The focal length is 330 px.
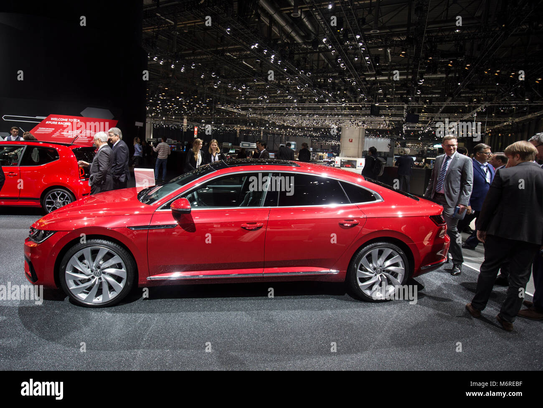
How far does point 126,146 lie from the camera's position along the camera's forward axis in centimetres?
537

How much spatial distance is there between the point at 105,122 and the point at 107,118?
0.50 feet

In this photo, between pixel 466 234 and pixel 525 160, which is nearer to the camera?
pixel 525 160

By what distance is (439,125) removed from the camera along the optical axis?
3344 centimetres

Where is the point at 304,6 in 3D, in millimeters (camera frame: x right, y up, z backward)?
(1246, 7481, -12703)

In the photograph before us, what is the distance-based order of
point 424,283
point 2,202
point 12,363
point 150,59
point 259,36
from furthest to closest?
1. point 150,59
2. point 259,36
3. point 2,202
4. point 424,283
5. point 12,363

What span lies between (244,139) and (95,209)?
4068 cm

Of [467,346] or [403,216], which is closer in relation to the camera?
[467,346]

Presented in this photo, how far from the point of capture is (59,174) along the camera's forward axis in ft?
21.5

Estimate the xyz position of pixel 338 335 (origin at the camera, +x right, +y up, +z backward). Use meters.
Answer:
(0.60, -1.17, -2.98)

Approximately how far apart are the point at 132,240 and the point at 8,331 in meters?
1.21

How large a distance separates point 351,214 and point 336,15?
487 inches

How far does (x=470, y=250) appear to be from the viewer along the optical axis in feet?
19.4

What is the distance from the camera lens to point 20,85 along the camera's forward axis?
32.8 ft

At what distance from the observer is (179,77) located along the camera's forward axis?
26.1m

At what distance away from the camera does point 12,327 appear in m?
2.88

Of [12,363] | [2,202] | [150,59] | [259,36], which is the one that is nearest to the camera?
[12,363]

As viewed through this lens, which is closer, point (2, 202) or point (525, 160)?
point (525, 160)

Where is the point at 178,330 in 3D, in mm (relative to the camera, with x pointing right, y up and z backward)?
(-815, -1112, -2934)

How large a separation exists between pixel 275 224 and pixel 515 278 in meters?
2.27

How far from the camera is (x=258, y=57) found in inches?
671

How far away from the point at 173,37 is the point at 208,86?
36.0 ft

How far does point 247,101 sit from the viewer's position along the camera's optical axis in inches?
1346
